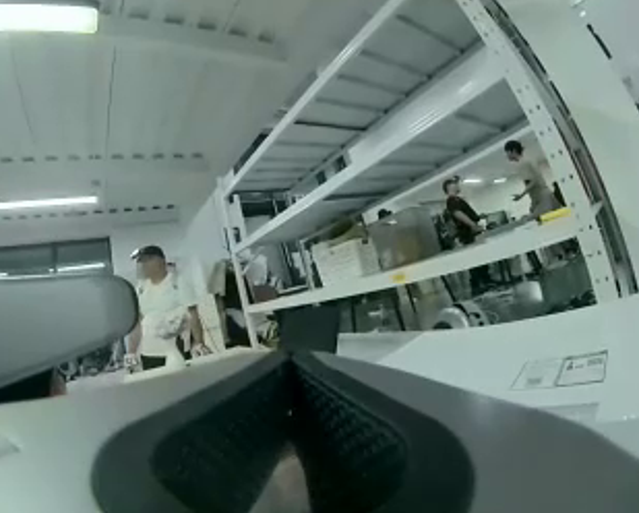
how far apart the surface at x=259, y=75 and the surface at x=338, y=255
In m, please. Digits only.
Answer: 1.75
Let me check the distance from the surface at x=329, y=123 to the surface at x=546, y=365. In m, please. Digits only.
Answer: 1.52
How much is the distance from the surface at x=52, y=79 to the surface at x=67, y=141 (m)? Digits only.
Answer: 0.89
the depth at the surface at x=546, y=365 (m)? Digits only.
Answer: 0.30
